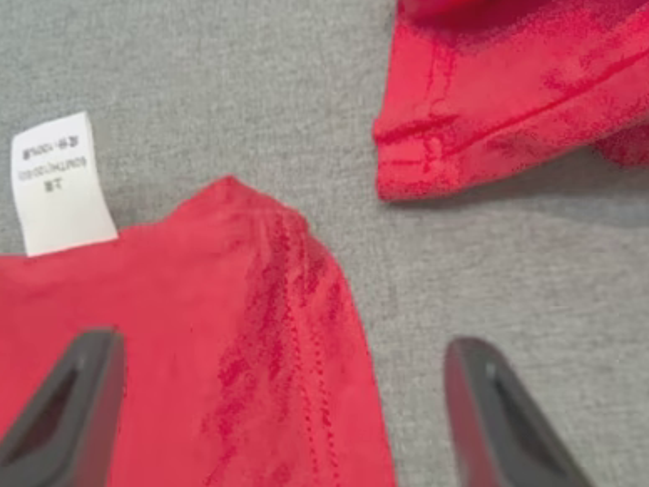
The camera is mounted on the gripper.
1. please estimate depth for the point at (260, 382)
18.4 cm
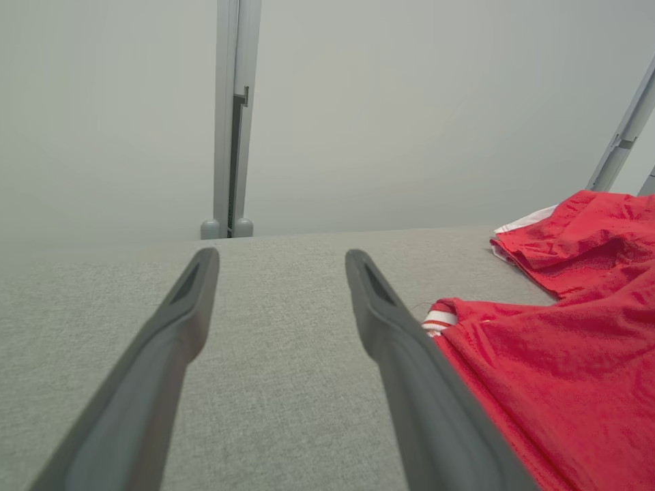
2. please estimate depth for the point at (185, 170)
60.4 cm
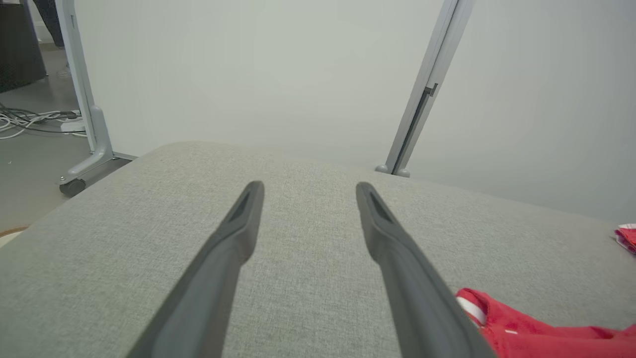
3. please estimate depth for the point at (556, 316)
22.5 cm
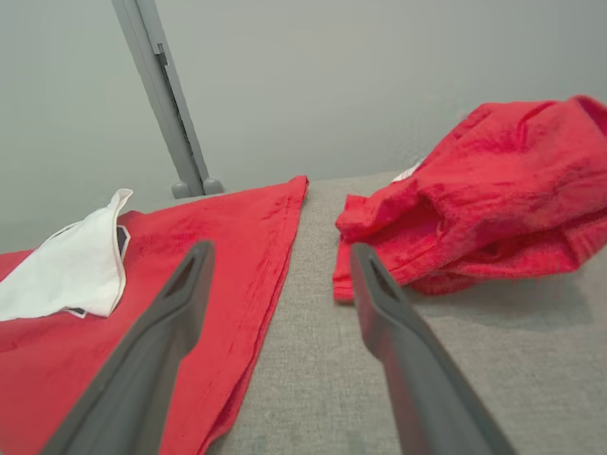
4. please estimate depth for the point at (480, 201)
18.0 cm
